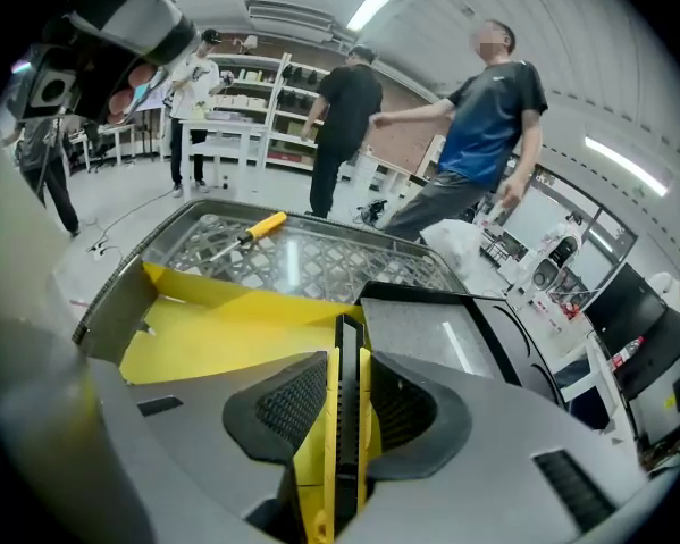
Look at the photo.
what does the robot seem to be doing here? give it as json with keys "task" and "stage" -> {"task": "moving a hand tool to or from a box", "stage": "tool held in the gripper"}
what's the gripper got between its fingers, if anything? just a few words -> a yellow and black utility knife
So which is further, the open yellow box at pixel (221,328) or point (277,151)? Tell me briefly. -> It's point (277,151).
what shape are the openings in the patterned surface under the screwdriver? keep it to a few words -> diamond-like
